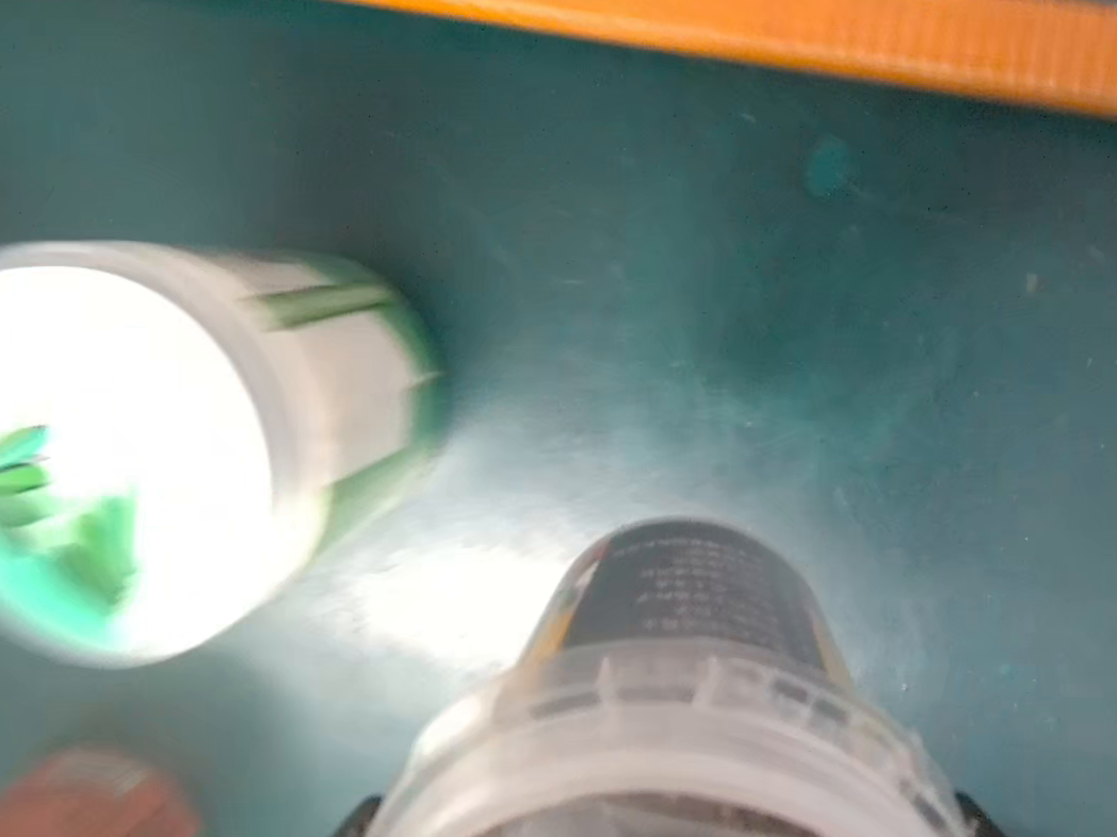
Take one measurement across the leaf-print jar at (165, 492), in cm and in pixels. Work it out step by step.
True span: about 8.1 cm
Opposite edges: (165, 247), (165, 657)
Span in the image = 657 - 247 = 410 px
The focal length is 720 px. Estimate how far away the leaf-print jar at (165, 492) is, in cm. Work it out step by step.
Distance from the camera = focal length * true span / span in the image = 720 * 8.1 / 410 = 14.2 cm
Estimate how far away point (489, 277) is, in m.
0.219
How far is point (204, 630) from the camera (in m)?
0.155
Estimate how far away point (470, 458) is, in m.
0.230
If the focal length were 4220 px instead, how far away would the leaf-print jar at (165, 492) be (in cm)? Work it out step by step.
Distance from the camera = focal length * true span / span in the image = 4220 * 8.1 / 410 = 83.4 cm
